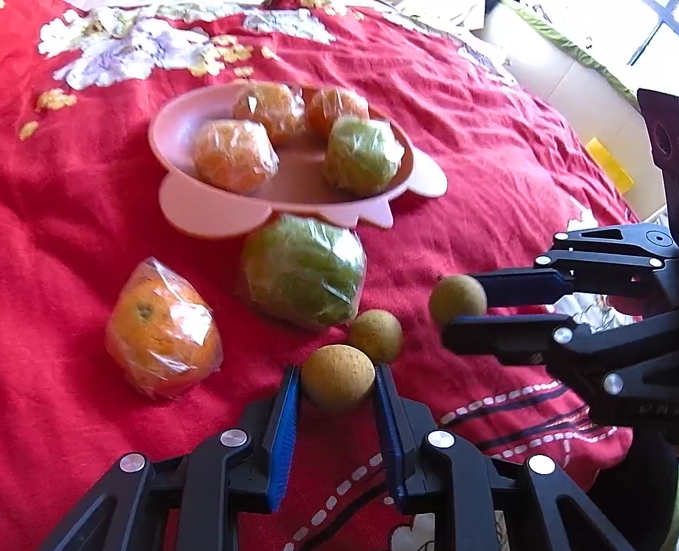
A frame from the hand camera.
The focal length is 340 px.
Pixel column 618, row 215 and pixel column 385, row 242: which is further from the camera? Depth comparison of pixel column 618, row 215 and pixel column 385, row 242: the farther is pixel column 618, row 215.
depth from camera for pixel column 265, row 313 The camera sees pixel column 265, row 313 at a depth of 13.1 centimeters.
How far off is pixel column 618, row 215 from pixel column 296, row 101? The direct distance between pixel column 296, row 101 and pixel column 618, row 215 works out to 41.1 centimeters.
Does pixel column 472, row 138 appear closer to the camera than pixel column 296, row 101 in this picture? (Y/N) N
